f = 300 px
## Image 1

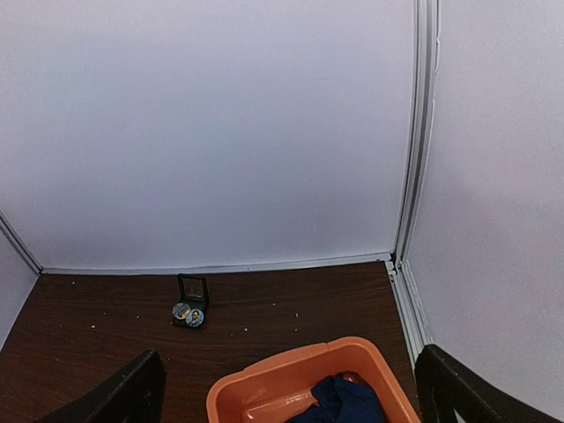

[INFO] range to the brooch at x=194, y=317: 24.1 inches
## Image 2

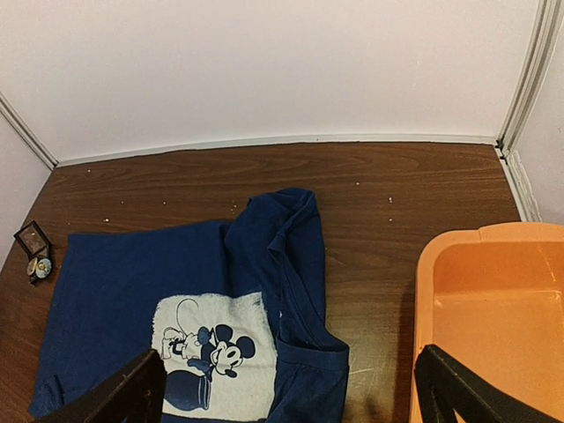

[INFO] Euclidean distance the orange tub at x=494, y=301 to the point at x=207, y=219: 17.4 inches
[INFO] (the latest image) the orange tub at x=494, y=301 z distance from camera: 12.2 inches
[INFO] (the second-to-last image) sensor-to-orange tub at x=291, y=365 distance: 16.8 inches
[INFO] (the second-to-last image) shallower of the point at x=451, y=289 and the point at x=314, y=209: the point at x=451, y=289
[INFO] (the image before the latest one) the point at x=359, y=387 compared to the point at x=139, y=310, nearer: the point at x=359, y=387
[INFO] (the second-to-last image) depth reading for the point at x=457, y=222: 17.3 inches
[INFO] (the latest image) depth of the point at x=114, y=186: 22.7 inches
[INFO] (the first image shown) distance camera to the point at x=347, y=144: 21.7 inches
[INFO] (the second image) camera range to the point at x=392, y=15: 13.8 inches
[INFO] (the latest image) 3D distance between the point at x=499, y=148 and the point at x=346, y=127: 12.5 inches
